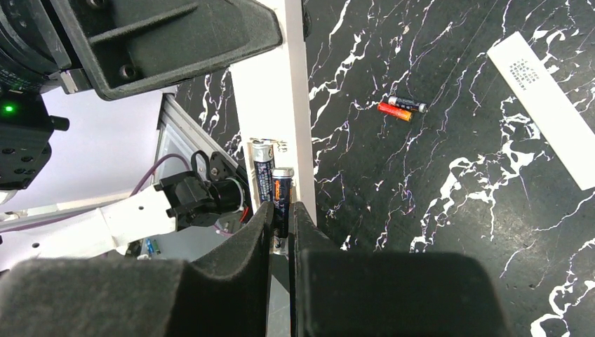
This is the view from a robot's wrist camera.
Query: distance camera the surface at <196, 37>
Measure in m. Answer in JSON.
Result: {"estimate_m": 0.124}
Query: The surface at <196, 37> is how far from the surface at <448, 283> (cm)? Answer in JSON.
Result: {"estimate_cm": 12.7}
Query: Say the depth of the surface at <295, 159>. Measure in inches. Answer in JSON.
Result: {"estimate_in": 5.6}
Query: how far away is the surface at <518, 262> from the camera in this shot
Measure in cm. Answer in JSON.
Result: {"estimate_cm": 30.1}
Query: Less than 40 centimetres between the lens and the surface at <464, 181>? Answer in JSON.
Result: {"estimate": true}
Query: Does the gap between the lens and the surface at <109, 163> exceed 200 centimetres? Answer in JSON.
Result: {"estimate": false}
